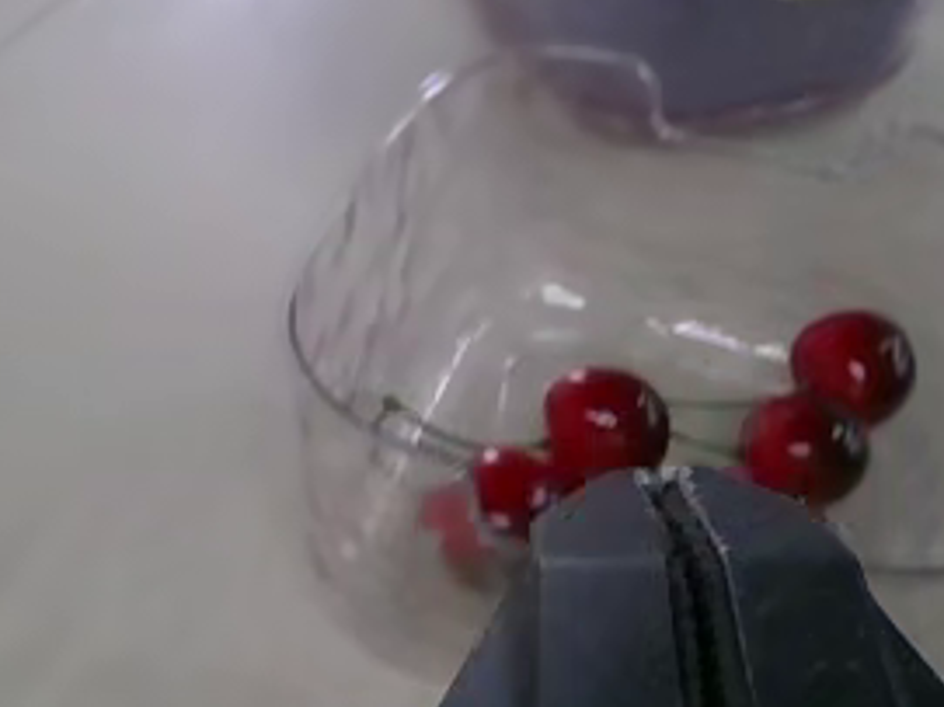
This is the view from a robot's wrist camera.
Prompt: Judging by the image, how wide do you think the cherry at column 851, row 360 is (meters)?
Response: 0.032

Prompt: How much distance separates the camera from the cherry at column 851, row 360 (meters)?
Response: 0.348

